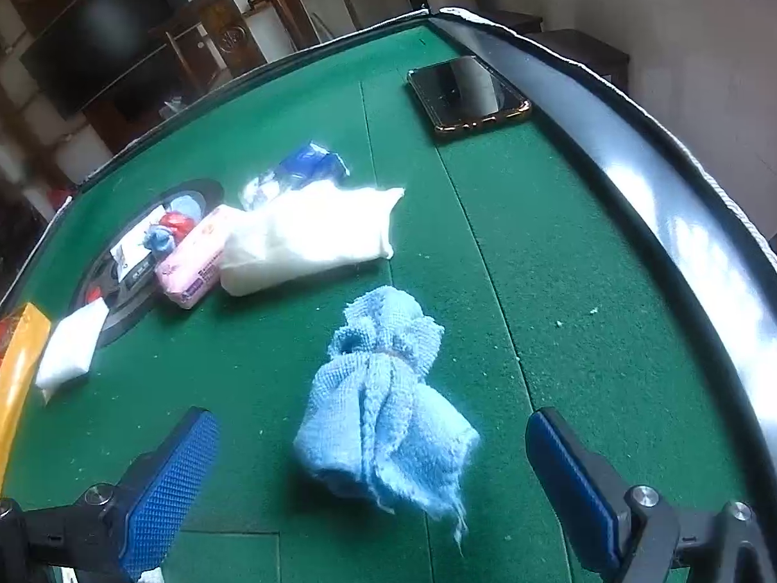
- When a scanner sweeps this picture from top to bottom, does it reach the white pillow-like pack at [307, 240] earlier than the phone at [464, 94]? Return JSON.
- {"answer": "no"}
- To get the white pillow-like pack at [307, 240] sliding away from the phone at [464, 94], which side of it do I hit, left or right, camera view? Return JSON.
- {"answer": "right"}
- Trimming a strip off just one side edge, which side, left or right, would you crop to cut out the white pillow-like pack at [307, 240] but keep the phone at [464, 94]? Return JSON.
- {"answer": "left"}
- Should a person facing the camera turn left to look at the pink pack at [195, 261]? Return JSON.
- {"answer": "no"}
